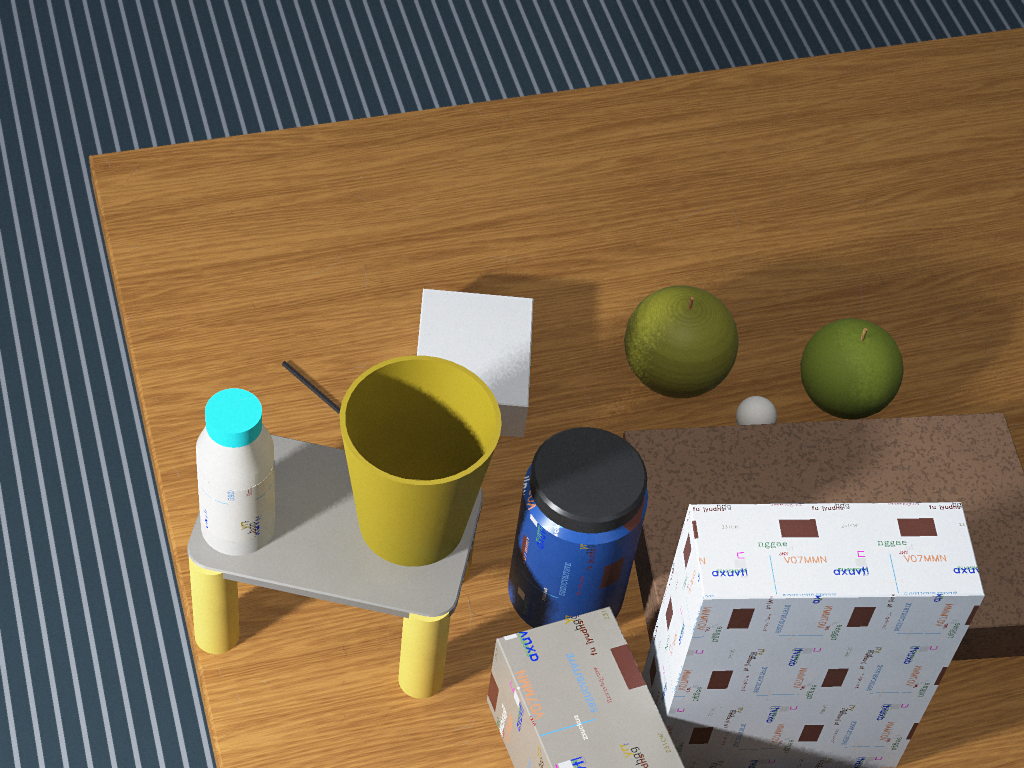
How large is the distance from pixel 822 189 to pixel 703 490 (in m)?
0.33

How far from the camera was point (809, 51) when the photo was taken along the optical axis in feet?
8.83

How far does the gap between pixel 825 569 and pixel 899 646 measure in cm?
7.3

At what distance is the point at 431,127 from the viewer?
4.864 feet

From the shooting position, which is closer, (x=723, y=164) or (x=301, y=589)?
(x=301, y=589)

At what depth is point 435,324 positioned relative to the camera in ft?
4.33

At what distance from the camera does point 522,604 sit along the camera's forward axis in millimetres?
1211

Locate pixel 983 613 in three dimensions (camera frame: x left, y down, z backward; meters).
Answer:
(-0.287, 0.140, -1.212)

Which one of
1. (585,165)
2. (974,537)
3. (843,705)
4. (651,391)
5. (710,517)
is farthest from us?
(585,165)

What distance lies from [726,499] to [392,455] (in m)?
0.23

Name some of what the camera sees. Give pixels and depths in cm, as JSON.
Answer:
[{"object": "ball", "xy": [756, 411], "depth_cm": 131.1}, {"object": "jar", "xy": [577, 526], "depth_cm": 112.5}]

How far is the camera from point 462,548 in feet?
3.77

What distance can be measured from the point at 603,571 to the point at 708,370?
7.82 inches

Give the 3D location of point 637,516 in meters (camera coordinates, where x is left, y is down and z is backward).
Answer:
(-0.072, 0.076, -1.145)

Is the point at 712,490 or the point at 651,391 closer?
the point at 712,490

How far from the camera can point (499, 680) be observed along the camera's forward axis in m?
1.15

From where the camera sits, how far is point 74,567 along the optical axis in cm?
209.6

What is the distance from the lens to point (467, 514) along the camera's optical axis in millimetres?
1116
